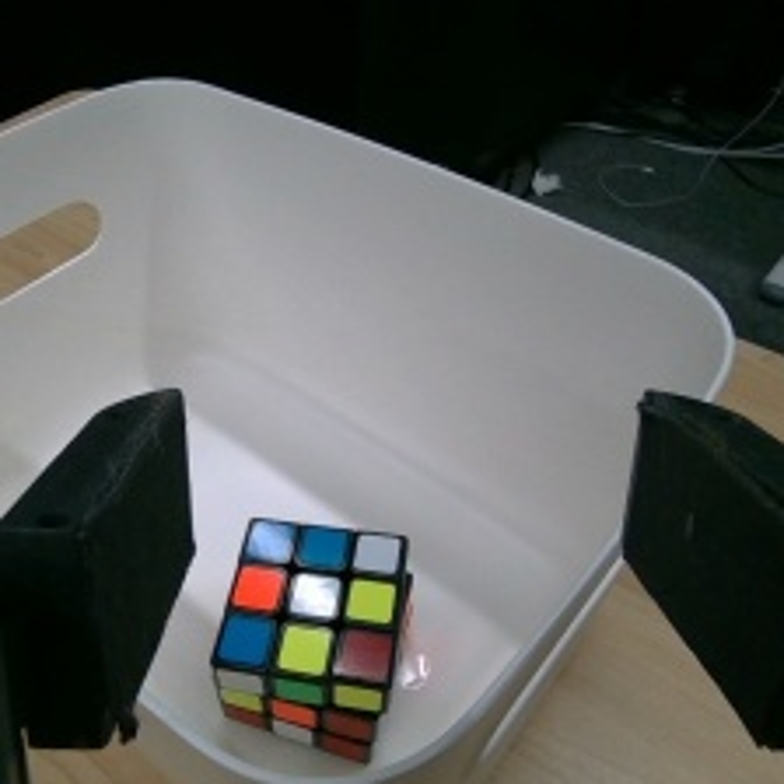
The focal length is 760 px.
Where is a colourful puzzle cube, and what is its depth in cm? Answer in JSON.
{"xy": [306, 652], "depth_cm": 23.3}
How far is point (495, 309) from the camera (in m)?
0.274
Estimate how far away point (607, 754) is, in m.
0.271
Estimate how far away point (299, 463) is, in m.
0.358
